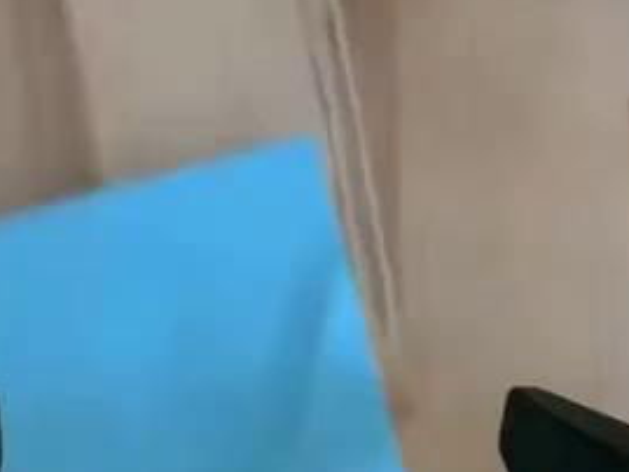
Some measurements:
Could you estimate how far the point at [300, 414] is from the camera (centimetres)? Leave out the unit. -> 12.2
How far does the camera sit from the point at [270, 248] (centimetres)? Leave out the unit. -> 12.2
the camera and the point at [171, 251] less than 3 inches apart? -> no
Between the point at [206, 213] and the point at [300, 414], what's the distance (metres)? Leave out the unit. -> 0.036
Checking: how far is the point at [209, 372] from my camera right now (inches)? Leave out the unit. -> 4.7
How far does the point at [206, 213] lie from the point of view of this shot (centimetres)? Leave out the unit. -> 12.0
